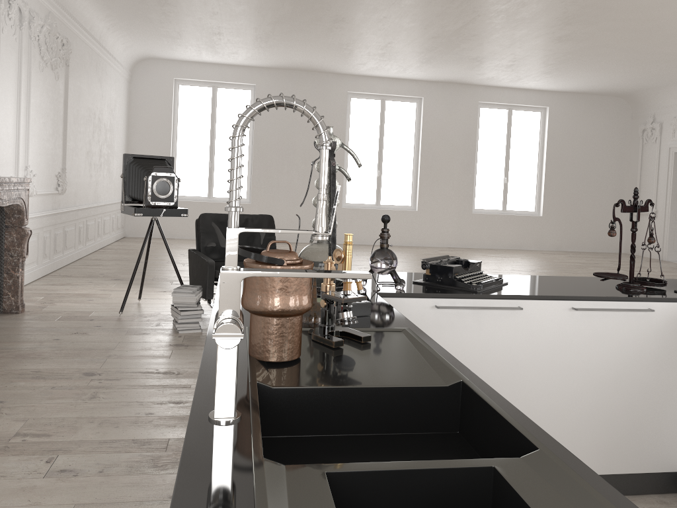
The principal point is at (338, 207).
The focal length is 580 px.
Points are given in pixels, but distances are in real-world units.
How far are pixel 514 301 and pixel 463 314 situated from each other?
0.23 meters

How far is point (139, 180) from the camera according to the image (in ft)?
18.4

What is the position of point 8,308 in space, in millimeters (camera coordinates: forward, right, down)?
(5317, -3004, 922)

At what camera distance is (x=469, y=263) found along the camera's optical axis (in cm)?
278

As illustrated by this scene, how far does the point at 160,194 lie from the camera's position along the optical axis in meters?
5.52

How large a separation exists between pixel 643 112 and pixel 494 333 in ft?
44.6

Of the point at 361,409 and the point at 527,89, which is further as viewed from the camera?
the point at 527,89

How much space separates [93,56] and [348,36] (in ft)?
13.5

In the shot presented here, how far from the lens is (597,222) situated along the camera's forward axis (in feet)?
47.1

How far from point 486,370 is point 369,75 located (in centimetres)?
1123

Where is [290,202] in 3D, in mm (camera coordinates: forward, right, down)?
(13065, -1072, -100)

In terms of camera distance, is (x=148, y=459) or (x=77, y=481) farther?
(x=148, y=459)

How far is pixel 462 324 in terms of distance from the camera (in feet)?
7.94

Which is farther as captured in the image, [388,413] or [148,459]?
[148,459]

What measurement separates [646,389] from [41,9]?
7.20 meters

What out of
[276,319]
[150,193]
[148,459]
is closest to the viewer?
[276,319]

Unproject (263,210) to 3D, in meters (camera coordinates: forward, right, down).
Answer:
(12.97, -1.67, 0.08)

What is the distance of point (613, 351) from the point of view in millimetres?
2541

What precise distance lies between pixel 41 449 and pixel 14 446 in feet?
0.46

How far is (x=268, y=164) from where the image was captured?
12950mm

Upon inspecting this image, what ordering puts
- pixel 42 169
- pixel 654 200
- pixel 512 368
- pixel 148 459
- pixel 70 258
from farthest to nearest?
pixel 654 200
pixel 70 258
pixel 42 169
pixel 148 459
pixel 512 368

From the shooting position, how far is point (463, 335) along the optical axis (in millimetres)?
2423

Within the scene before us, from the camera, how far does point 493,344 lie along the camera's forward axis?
8.03 ft
